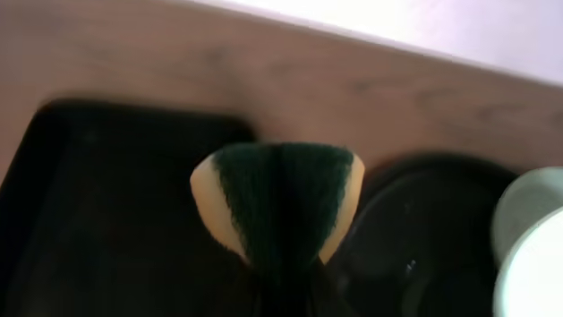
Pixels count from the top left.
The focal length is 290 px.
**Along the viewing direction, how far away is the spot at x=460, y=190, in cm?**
35.0 centimeters

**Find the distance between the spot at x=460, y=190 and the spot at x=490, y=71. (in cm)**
26.9 centimeters

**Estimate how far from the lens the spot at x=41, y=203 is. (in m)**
0.247 meters

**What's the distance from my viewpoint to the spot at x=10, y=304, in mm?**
213 millimeters

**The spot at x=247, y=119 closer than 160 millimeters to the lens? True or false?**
False

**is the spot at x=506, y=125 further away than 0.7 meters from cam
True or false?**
False

